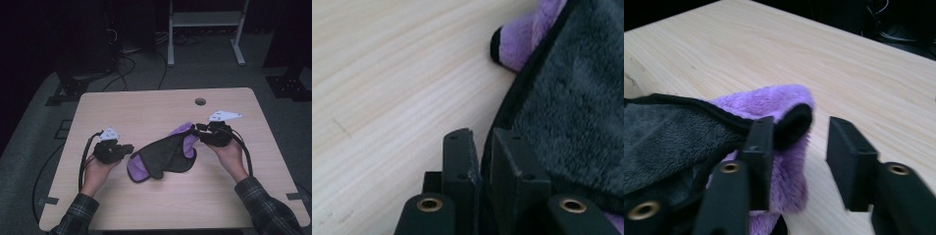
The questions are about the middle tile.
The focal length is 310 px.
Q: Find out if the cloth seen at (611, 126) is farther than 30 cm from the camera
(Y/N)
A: N
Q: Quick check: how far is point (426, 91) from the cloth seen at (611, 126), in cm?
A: approx. 11.7 cm
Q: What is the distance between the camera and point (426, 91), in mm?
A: approx. 212 mm
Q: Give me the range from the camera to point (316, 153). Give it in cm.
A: approx. 17.3 cm
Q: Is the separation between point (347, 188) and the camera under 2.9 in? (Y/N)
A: N
